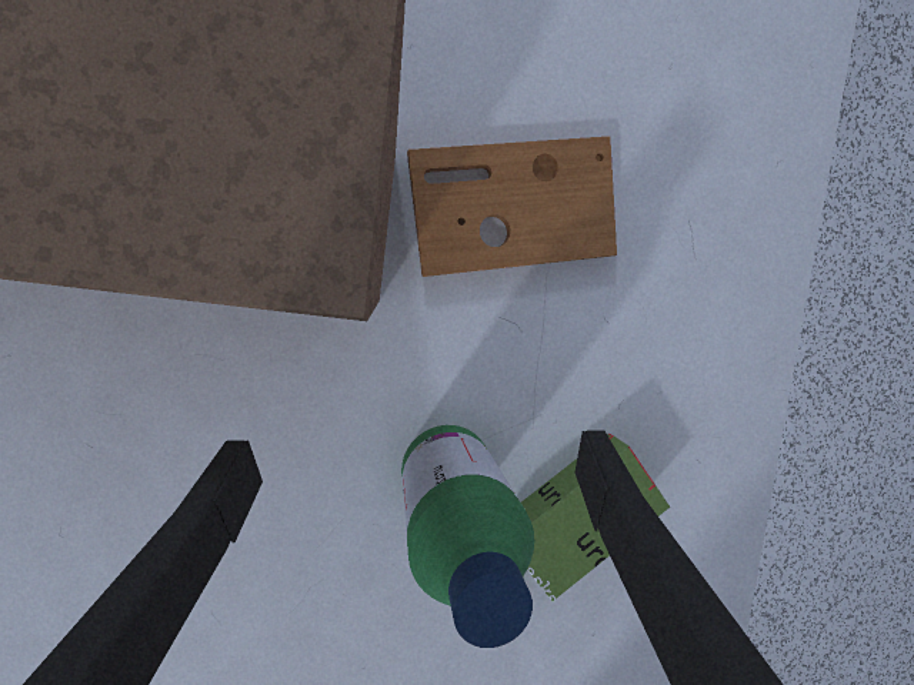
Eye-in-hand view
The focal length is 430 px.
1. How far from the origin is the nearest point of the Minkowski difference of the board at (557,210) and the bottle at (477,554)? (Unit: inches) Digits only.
3.8
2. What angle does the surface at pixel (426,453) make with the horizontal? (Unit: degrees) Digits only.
90
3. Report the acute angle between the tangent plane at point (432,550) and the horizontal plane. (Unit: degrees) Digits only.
57
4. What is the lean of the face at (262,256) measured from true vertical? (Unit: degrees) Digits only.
90
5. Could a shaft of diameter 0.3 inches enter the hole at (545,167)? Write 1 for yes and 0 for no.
1
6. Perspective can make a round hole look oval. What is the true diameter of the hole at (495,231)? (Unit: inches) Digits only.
0.8
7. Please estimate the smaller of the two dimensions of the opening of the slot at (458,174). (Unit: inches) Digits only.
0.3
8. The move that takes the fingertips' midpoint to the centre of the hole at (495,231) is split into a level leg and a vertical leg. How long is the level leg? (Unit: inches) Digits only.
4.0
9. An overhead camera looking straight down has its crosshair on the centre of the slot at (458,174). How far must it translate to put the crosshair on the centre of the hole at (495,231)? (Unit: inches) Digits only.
1.6
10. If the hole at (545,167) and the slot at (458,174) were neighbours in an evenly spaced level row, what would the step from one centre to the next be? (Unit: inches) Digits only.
2.1
